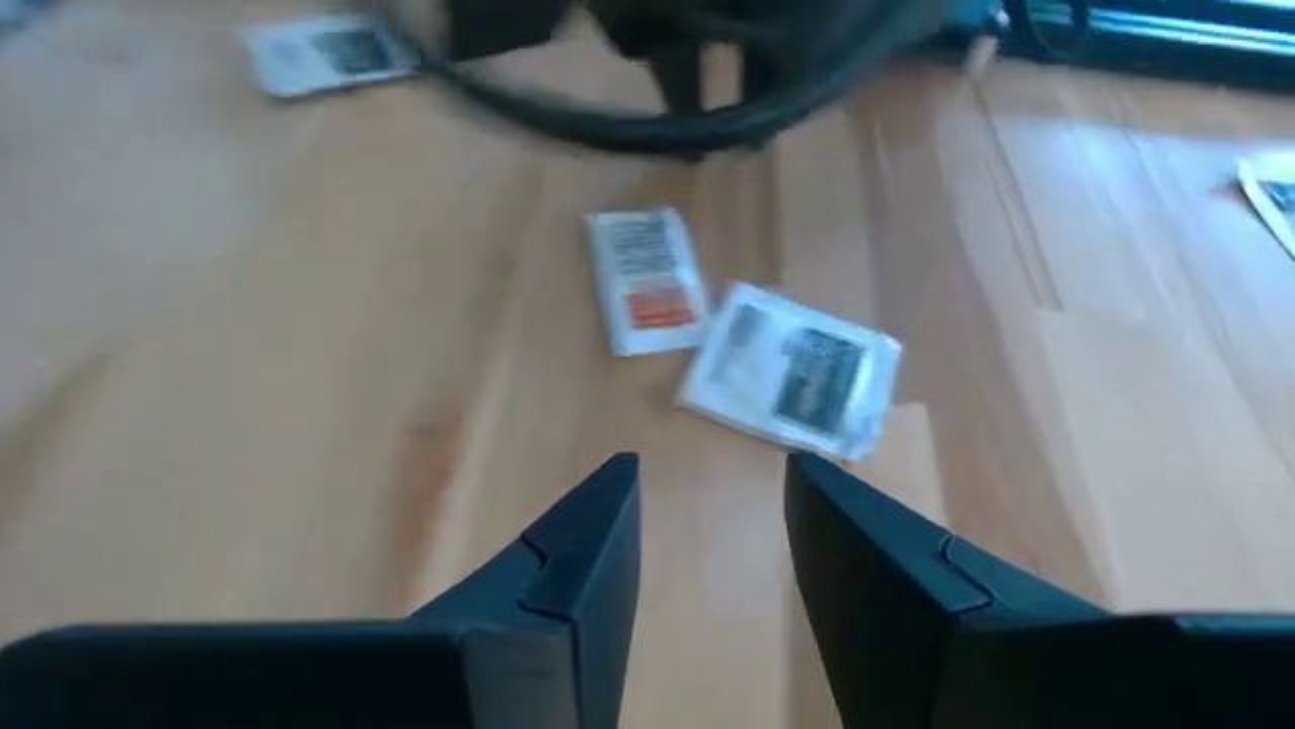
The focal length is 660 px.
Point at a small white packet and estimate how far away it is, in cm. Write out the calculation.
Pixel: (794, 371)
Edge pixels: (707, 342), (887, 409)
Apparent span = √((887 - 707)² + (409 - 342)²) = 192 px
True span ≈ 5.7 cm
Distance = focal length · true span / apparent span = 660 · 5.7 / 192 = 19.6 cm
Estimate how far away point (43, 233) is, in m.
0.203
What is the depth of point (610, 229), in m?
0.228
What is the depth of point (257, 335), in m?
0.189
